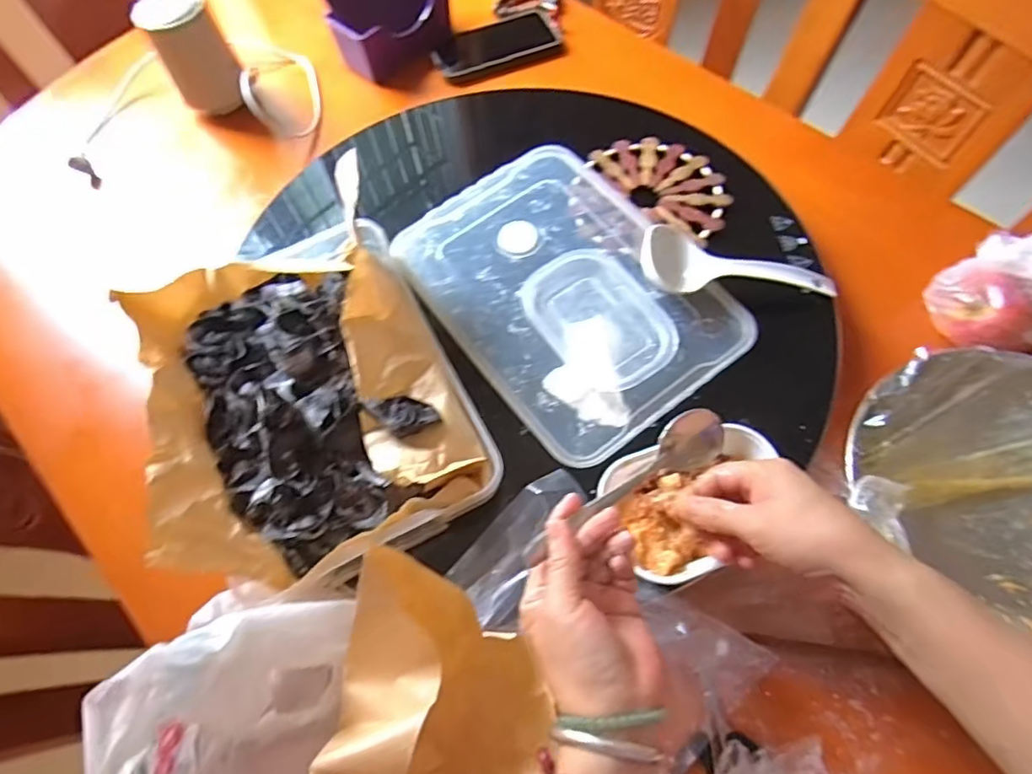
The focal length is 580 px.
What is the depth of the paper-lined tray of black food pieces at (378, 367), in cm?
49.9
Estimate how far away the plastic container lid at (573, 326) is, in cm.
57.0
